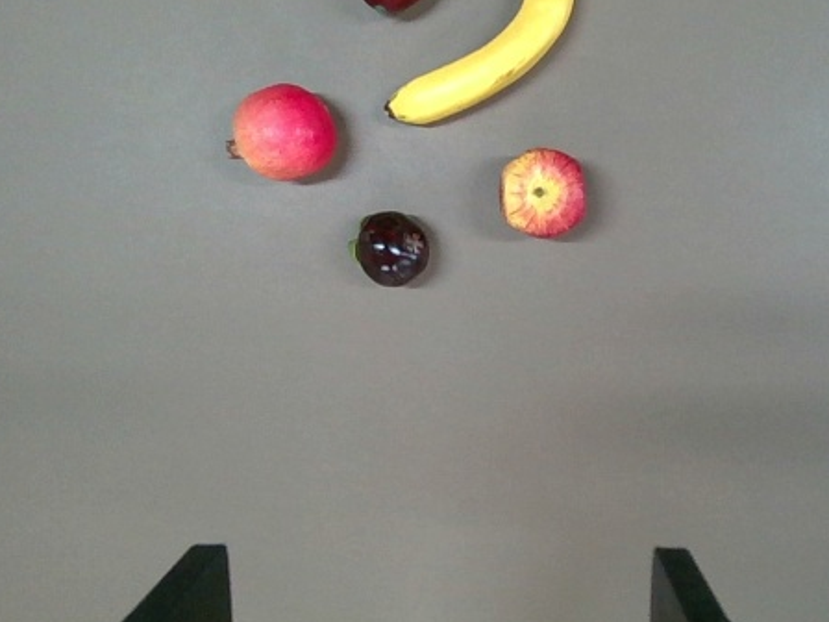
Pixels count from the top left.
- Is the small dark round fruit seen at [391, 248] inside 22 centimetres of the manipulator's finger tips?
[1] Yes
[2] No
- 2
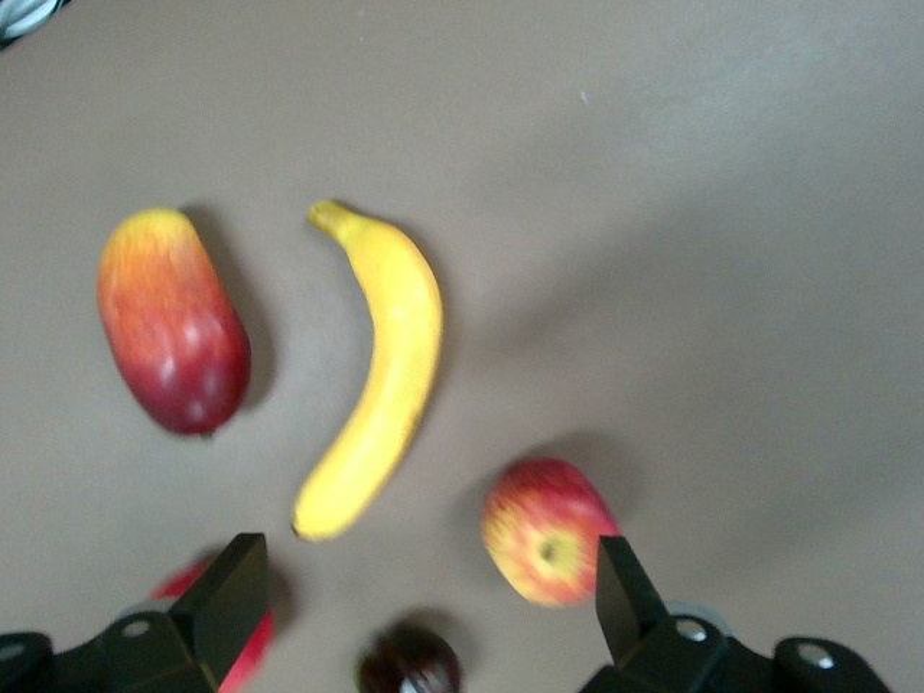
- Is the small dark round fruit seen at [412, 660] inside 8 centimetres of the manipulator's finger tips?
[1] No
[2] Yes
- 1
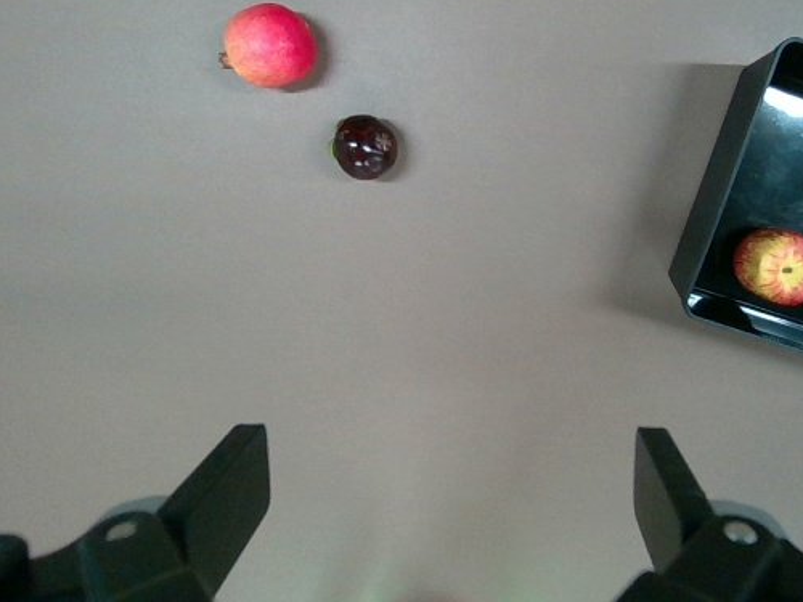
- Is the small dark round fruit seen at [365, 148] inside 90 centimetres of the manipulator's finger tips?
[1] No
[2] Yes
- 2
